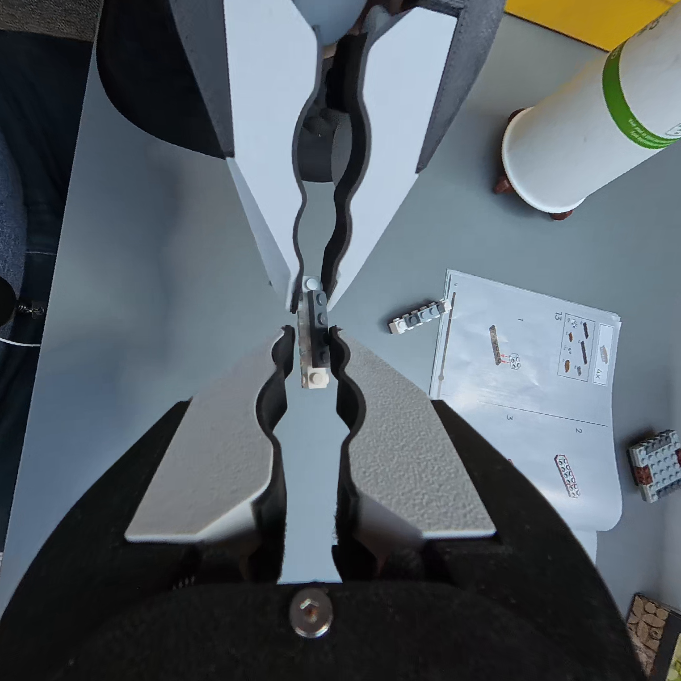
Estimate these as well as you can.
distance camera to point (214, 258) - 24.3cm
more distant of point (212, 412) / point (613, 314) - Point (613, 314)
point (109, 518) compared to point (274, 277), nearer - Point (109, 518)
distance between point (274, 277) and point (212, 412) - 7.2cm
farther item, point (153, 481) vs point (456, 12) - Point (456, 12)
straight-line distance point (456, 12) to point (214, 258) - 18.2cm
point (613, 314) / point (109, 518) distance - 40.7cm
